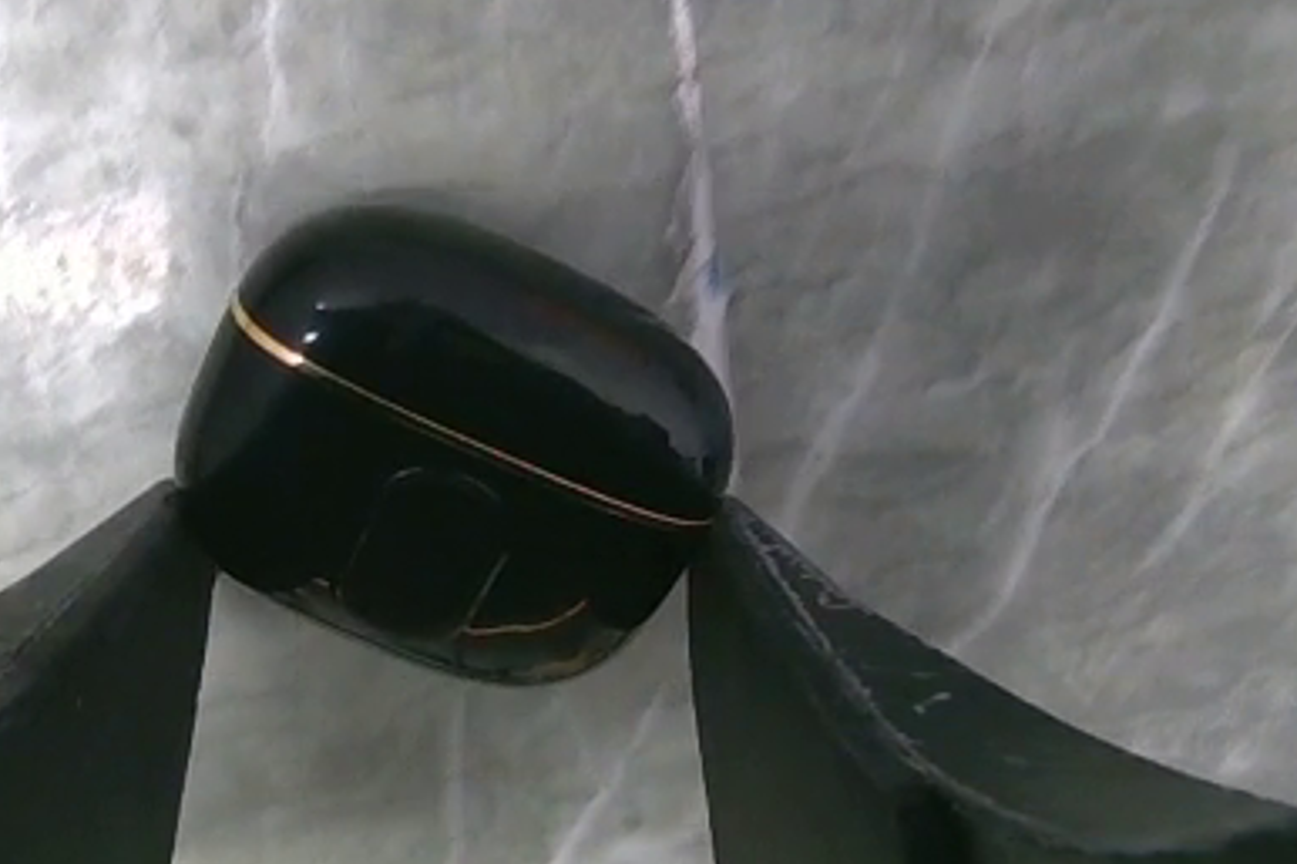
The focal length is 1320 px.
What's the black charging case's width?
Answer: 5.0 cm
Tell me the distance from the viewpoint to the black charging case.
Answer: 12.7 cm
